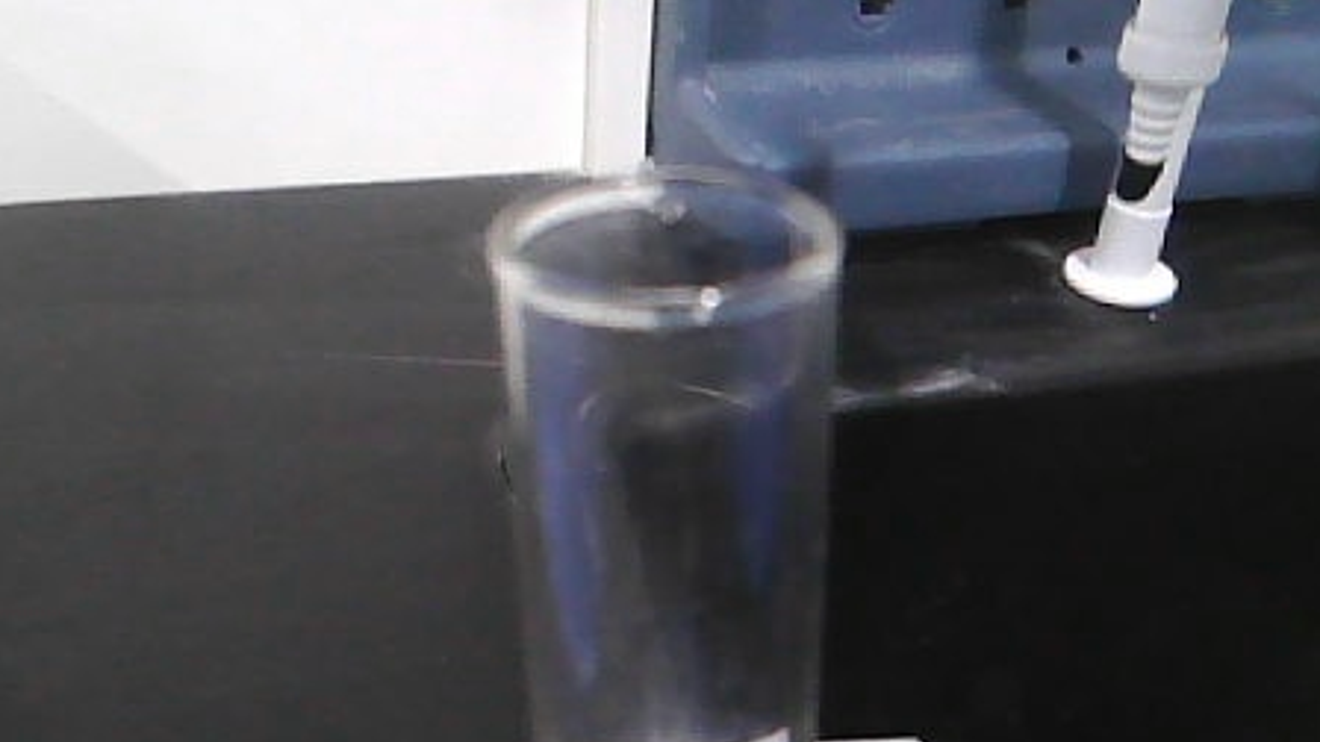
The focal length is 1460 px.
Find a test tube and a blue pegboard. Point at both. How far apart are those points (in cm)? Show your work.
Test tube: pixel (667, 295), depth ≈ 8.3 cm
Blue pegboard: pixel (885, 36), depth ≈ 58.8 cm
Gap in the image plane ≈ 18.6 cm
Depth gap = 58.8 − 8.3 = 50.5 cm
Total distance = √(gap in the image plane² + depth gap²) = √(18.6² + 50.5²) = 53.8 cm
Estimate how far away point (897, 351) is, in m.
0.498
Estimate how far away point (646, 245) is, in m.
0.089
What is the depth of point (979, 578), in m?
0.544
